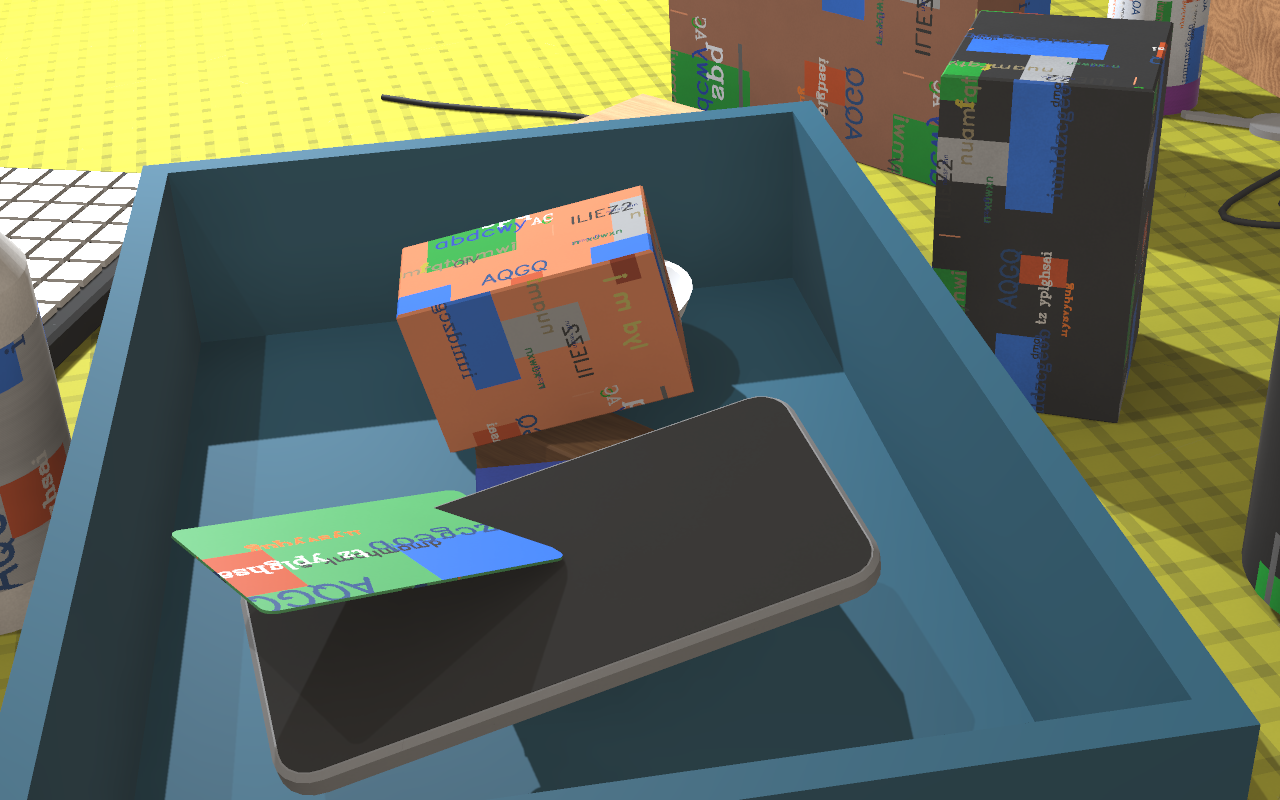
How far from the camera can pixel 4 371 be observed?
1.597 ft

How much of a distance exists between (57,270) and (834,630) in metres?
0.383

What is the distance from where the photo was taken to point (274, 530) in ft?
1.435

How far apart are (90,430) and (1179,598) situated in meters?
0.320

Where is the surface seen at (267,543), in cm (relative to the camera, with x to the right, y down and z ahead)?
(-9.4, 3.6, 42.9)

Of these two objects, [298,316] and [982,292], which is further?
[298,316]

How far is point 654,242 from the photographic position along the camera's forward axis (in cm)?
52.6

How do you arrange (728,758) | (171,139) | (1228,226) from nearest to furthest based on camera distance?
1. (728,758)
2. (1228,226)
3. (171,139)

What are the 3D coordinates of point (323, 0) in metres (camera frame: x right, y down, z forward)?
(-0.202, -0.255, 1.085)

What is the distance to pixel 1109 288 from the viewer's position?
57.1 centimetres

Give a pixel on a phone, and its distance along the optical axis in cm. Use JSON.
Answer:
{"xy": [579, 623], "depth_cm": 42.7}

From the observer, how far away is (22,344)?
492 millimetres

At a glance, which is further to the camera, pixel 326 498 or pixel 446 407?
pixel 326 498

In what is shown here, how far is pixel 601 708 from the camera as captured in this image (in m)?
0.471

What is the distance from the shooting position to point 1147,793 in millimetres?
352

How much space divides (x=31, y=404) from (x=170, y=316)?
0.110 m

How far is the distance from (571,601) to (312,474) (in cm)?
18.0

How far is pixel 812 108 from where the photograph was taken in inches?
26.24
